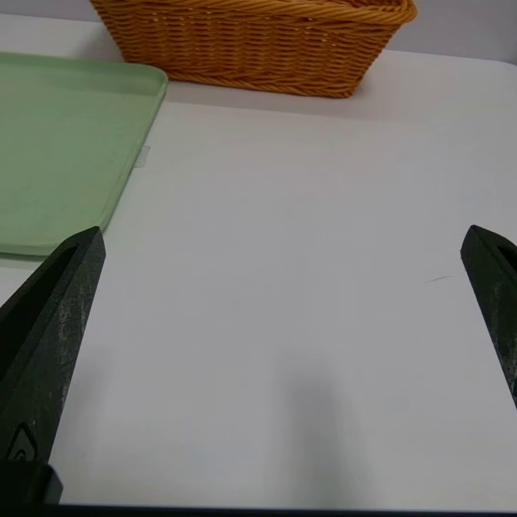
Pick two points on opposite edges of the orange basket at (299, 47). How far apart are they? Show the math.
True span ≈ 23.7 cm
Edge pixels: (120, 48), (382, 48)
Apparent span = 382 − 120 = 262 px
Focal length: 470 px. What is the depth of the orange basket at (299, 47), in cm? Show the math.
Depth = focal length × true span ÷ apparent span = 470 × 23.7 ÷ 262 = 42.5 cm
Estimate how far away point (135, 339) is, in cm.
22.2
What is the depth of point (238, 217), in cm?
29.6
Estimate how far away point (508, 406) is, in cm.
21.0
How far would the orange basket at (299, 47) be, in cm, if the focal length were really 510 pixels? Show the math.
Depth = focal length × true span ÷ apparent span = 510 × 23.7 ÷ 262 = 46.1 cm
